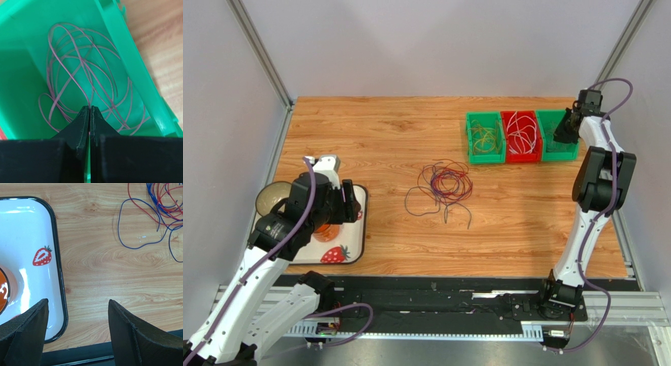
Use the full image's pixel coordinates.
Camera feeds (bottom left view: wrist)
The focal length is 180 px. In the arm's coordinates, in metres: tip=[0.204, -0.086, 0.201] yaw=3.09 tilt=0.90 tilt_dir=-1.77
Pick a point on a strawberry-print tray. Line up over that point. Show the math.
Strawberry-print tray: pixel (60, 284)
Spot straight below the gripper: (60, 292)
Gap right in the picture ≈ -0.001 m
Gap up in the picture ≈ 0.015 m
Picture right, in the arm's axes = (cos(yaw), sin(yaw)) = (cos(3.09), sin(3.09)) = (-0.999, 0.052)
Picture up, in the arm's axes = (-sin(yaw), cos(yaw)) = (-0.052, -0.999)
Move = gap right · picture right + gap up · picture up = -0.001 · (-0.999, 0.052) + 0.015 · (-0.052, -0.999) = (0.000, -0.015) m
New position = tip + move = (0.204, -0.086) + (0.000, -0.015) = (0.204, -0.101) m
Distance to move = √(0.000² + (-0.015)²) = 0.015 m
Already lined up (within 0.02 m)? 0.015 < 0.02, so yes
